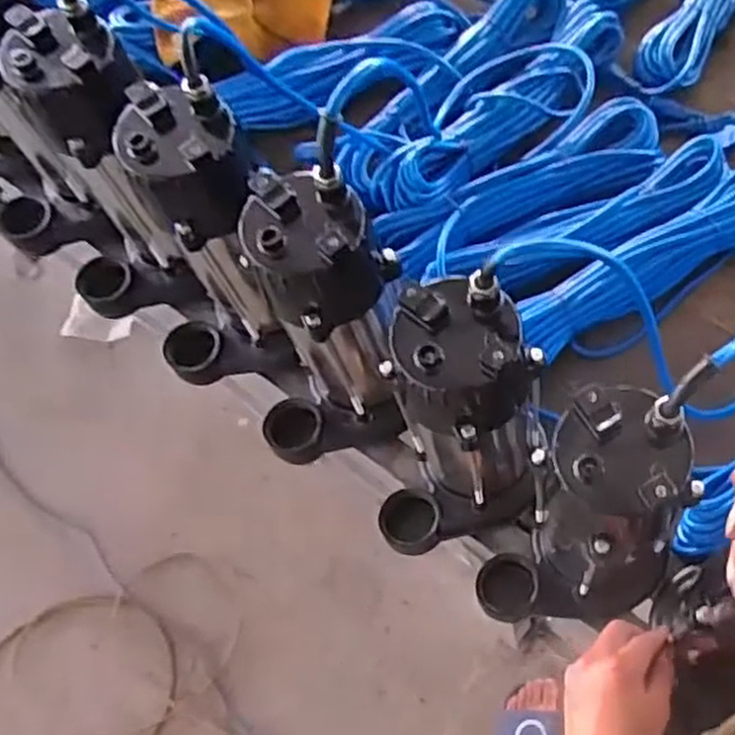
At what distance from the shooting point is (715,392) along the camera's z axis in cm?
69.4

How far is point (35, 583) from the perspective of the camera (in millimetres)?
1521

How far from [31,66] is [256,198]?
9.17 inches

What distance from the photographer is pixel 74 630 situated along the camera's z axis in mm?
1505

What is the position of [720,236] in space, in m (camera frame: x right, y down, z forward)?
(0.353, -0.130, 0.698)

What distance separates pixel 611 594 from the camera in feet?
1.810

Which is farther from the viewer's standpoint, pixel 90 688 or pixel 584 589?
pixel 90 688

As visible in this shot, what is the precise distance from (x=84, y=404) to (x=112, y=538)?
14.04 inches

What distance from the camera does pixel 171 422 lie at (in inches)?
65.04

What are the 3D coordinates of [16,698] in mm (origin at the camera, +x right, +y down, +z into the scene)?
(-643, 633, 1431)

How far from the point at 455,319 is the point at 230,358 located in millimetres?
327

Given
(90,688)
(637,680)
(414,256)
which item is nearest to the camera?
(637,680)

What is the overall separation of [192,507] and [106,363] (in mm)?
472

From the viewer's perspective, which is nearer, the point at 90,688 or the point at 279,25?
the point at 279,25

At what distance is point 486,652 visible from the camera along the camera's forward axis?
52.04 inches

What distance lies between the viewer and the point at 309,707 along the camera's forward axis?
1.417 metres

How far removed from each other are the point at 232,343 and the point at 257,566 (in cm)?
91.4

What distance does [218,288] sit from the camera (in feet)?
2.298

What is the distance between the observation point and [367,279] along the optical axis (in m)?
0.575

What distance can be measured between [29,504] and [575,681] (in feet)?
4.451

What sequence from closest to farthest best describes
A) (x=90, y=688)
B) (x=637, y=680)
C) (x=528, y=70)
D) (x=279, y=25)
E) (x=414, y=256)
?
(x=637, y=680), (x=414, y=256), (x=528, y=70), (x=279, y=25), (x=90, y=688)

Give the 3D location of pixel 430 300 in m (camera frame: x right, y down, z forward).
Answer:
(0.044, -0.039, 0.484)

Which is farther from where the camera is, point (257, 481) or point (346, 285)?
point (257, 481)
